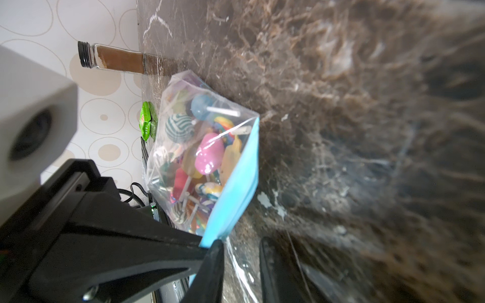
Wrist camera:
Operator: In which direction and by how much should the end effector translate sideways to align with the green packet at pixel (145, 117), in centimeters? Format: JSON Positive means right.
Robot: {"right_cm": -21.6}
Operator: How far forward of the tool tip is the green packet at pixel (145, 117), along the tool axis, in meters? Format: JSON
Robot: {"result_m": 0.304}
